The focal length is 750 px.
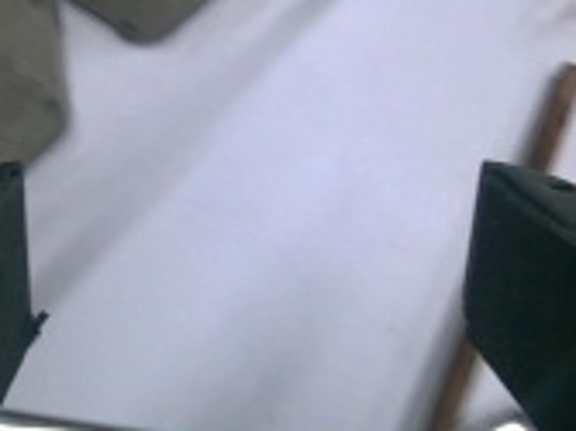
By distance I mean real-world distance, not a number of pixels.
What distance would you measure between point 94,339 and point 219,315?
0.029m

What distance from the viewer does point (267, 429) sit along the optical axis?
0.166m

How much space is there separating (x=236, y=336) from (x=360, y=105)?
0.080 metres

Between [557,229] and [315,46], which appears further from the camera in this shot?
[315,46]

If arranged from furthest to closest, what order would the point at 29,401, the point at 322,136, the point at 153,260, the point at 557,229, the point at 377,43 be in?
1. the point at 377,43
2. the point at 322,136
3. the point at 153,260
4. the point at 29,401
5. the point at 557,229

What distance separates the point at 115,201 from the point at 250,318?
0.046m

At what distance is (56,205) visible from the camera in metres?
0.185

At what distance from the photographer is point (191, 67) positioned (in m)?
0.216

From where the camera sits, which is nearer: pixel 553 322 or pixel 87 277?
pixel 553 322

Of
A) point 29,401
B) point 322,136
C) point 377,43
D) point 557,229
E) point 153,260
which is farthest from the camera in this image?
point 377,43

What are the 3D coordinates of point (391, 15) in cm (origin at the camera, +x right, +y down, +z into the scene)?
(3.2, -6.3, 24.0)

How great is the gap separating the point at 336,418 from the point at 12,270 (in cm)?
9.8

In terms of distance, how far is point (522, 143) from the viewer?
0.220 meters

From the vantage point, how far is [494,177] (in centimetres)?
10.0

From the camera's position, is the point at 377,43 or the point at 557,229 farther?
the point at 377,43

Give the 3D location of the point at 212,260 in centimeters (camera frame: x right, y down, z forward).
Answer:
(-1.9, 1.1, 18.5)

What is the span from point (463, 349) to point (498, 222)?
0.294 feet

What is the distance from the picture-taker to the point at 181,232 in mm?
187

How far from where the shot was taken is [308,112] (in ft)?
0.702

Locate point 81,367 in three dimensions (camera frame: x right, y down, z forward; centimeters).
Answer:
(-4.7, 3.4, 16.6)

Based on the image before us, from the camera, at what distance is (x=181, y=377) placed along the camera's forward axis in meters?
0.168

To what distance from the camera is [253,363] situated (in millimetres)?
173

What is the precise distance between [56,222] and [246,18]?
9.0cm
